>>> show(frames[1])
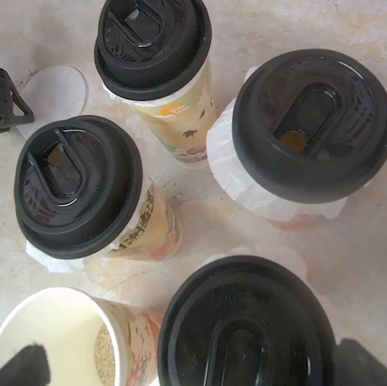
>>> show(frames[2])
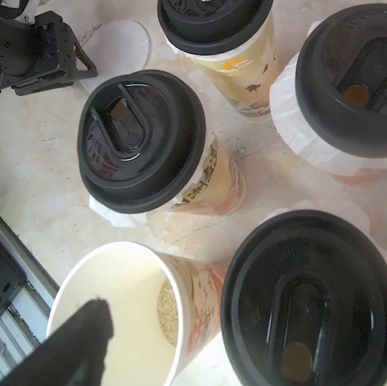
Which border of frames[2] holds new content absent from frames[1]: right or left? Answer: left
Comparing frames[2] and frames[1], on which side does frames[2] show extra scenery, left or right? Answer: left
